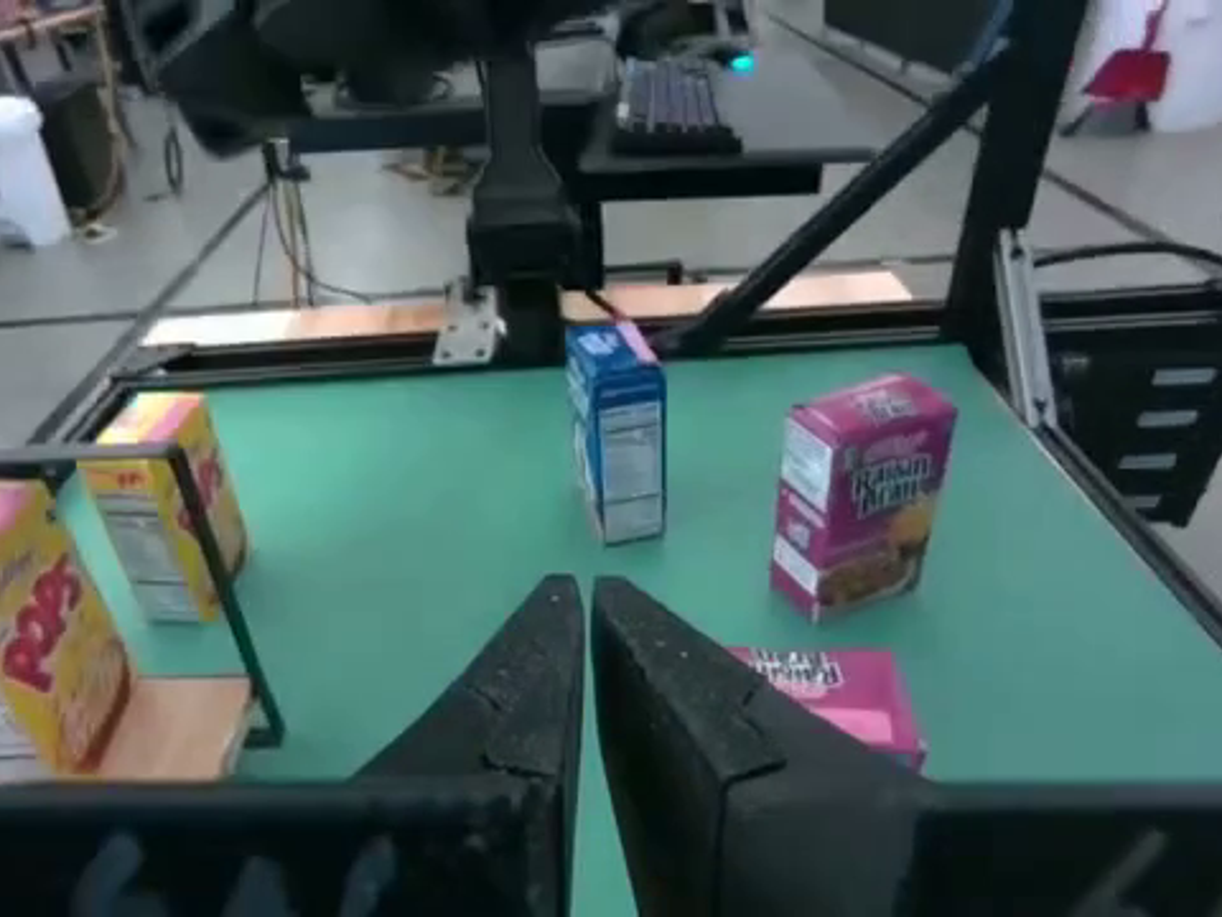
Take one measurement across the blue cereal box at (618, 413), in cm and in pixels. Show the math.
Real size ≈ 13.2 cm
Edge pixels: (611, 325), (629, 539)
Size in pixels = √((629 - 611)² + (539 - 325)²) = 215 px
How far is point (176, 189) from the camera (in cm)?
427.2
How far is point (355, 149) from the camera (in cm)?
105.3
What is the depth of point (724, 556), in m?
0.504
